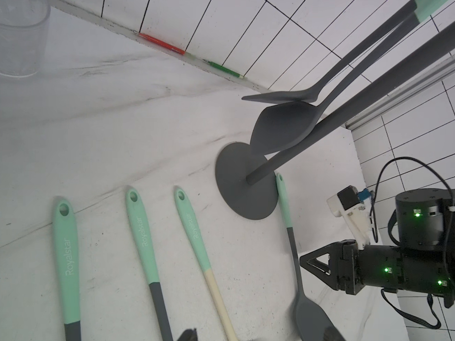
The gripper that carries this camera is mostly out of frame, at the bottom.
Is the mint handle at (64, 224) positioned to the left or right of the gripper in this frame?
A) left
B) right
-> A
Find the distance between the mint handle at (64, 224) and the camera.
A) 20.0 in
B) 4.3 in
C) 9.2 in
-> C
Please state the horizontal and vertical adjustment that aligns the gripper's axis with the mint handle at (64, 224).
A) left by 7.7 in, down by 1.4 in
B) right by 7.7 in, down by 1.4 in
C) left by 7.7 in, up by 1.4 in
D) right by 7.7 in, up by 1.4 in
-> A
